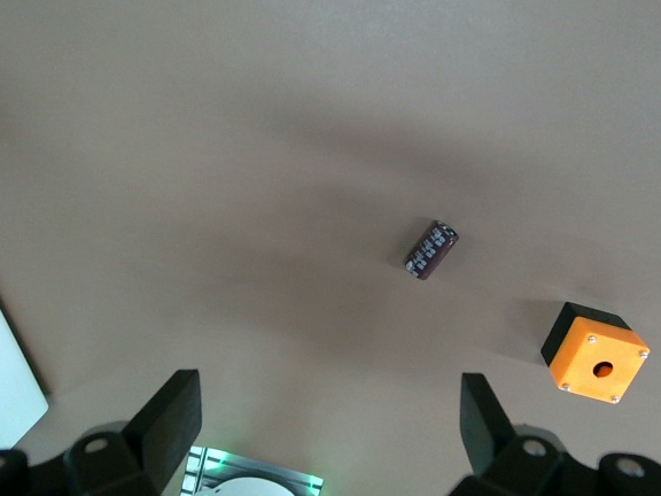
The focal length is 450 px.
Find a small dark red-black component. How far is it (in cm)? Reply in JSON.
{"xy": [426, 255], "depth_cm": 47.4}
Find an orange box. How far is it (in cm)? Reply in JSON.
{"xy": [595, 355], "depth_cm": 46.7}
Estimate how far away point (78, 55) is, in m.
0.443
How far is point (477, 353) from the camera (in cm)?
54.7
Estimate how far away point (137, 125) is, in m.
0.466
